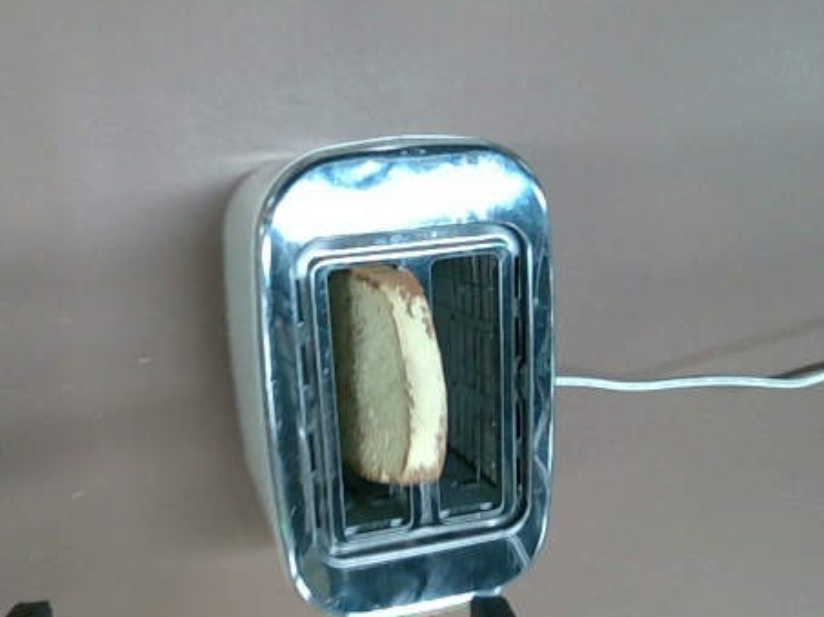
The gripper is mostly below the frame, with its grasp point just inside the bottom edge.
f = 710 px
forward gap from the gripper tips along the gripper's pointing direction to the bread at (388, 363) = 6.4 in
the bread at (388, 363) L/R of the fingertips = right
